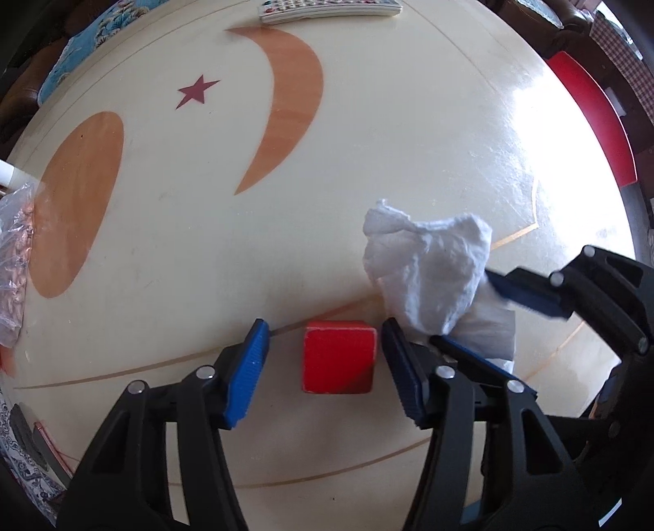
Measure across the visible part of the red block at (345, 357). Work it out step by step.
Real size ~ 2.9 cm
Edge pixels: (302, 356), (376, 358)
Size in the image = sqrt((376 - 302)**2 + (358 - 356)**2) = 74 px
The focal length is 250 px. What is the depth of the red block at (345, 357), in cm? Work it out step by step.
Distance = focal length * real size / size in the image = 250 * 2.9 / 74 = 9.8 cm
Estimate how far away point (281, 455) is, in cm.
11.7
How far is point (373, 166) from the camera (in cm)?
13.7
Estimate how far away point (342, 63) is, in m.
0.147
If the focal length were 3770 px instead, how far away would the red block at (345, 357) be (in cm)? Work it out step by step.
Distance = focal length * real size / size in the image = 3770 * 2.9 / 74 = 147.7 cm
